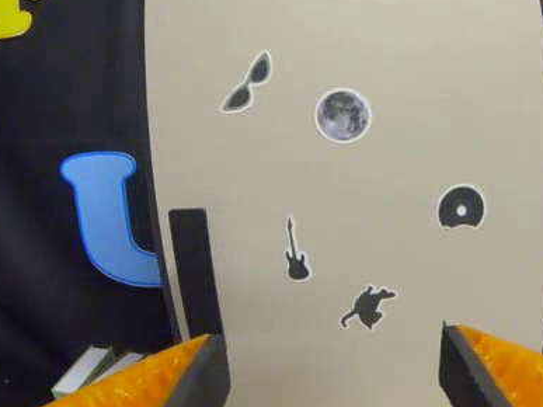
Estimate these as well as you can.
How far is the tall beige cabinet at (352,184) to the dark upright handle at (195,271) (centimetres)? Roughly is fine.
16
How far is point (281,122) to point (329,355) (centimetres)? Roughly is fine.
24
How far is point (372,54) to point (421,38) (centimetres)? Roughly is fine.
5
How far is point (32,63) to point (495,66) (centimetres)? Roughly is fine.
88
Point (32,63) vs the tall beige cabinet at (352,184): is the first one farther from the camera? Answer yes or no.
yes
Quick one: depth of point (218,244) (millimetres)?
381
